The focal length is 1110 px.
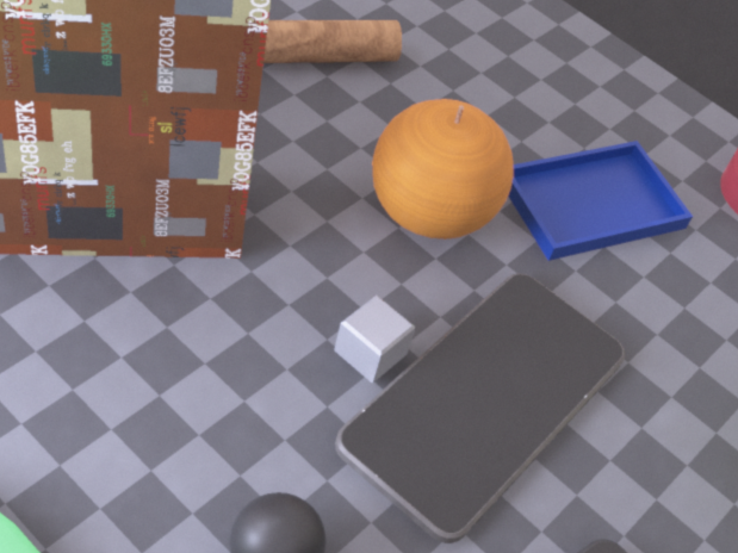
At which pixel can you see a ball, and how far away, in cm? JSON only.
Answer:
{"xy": [277, 538], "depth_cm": 43.8}

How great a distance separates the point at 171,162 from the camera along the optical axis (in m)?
0.512

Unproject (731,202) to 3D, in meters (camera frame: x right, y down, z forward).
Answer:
(0.216, -0.044, 0.658)

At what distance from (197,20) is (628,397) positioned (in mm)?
282

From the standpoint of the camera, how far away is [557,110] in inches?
27.12

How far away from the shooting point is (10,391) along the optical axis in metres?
0.503

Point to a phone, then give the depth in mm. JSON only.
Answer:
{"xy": [479, 407], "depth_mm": 530}

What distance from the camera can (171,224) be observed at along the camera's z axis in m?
0.546

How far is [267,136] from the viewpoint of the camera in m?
0.633

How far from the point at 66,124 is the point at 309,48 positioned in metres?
0.210

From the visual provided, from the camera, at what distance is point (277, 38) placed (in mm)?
653

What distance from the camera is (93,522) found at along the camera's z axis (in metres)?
0.470

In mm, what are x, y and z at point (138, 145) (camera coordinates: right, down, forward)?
(-104, -59, 502)

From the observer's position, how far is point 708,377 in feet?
1.886
